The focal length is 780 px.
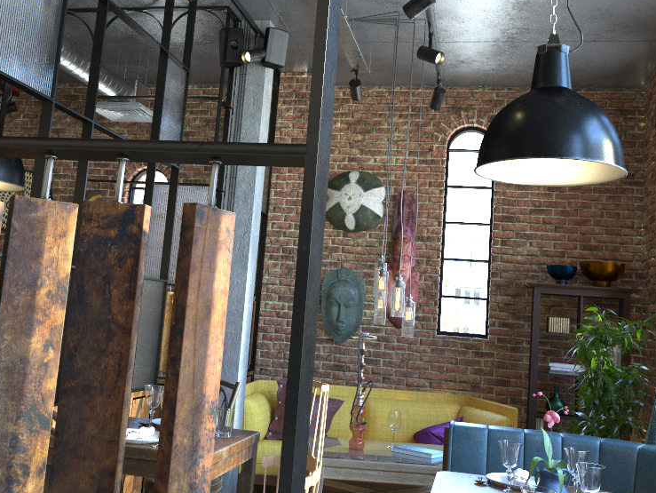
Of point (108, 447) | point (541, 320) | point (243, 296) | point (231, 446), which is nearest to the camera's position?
point (108, 447)

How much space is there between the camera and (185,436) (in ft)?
2.12

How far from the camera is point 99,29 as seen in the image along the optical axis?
356 cm

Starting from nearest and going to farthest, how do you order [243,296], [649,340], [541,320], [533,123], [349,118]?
[533,123]
[243,296]
[649,340]
[541,320]
[349,118]

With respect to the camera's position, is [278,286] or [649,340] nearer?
[649,340]

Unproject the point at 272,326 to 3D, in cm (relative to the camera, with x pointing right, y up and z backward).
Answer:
(-45, -64, -638)

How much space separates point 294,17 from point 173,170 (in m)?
1.54

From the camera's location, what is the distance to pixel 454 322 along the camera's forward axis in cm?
659

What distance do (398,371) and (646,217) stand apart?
7.51ft

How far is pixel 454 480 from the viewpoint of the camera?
11.0 feet

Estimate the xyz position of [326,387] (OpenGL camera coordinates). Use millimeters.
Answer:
(-7, -607, -3424)

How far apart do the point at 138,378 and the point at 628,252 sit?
4.01m

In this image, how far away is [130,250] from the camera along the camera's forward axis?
0.68 m

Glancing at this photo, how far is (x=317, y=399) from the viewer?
5896 millimetres

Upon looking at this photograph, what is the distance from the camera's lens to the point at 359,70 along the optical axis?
235 inches

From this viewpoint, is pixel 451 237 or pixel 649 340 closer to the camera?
pixel 649 340

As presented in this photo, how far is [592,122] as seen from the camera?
264 cm

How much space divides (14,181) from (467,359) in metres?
3.82

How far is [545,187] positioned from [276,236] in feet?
7.33

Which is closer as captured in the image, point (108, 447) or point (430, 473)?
point (108, 447)

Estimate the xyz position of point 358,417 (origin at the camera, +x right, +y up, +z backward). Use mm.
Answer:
(184, -1031, -4837)

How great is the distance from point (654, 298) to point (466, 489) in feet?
10.3

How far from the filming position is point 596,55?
5699 mm
